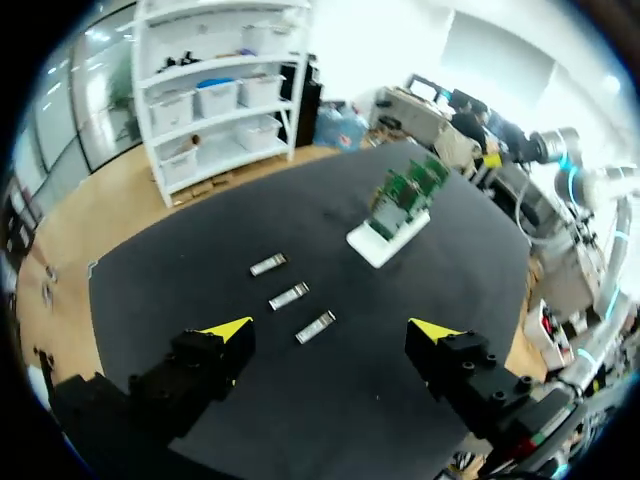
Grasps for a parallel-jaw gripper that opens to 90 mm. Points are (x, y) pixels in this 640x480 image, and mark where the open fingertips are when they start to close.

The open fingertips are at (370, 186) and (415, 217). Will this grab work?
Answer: No

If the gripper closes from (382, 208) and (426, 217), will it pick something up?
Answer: No

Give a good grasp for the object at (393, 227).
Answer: [[377, 180], [420, 207]]

